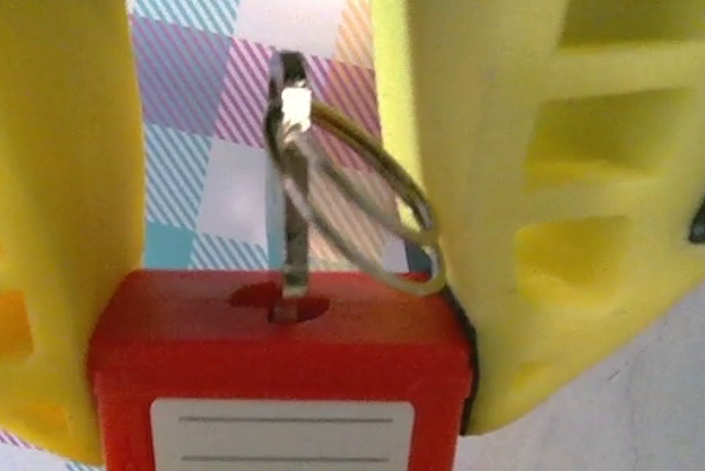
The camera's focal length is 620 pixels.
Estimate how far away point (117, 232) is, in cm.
7.4
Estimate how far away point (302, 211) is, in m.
0.062
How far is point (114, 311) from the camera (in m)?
0.067
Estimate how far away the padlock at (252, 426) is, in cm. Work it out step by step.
Actual size ≈ 3.7 cm
Endpoints: (101, 426), (458, 426)
Apparent size = 458 − 101 = 357 px
Distance from the camera = focal length × actual size ÷ apparent size = 620 × 3.7 ÷ 357 = 6.4 cm
